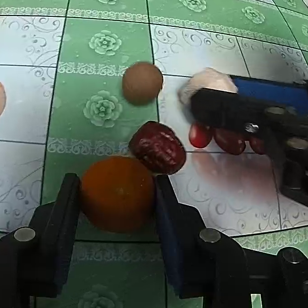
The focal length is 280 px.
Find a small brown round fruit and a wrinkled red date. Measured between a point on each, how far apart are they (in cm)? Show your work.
Small brown round fruit: at (142, 83), depth ≈ 14.7 cm
Wrinkled red date: at (157, 147), depth ≈ 12.8 cm
Gap across the image ≈ 3.2 cm
Depth gap = 14.7 - 12.8 = 1.9 cm
Straight-line distance = sqrt(gap across the image^2 + depth gap^2) = sqrt(3.2^2 + 1.9^2) = 3.7 cm
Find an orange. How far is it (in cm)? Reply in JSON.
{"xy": [118, 199], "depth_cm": 10.3}
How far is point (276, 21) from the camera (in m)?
0.215
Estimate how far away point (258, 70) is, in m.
0.179
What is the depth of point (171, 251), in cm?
8.1
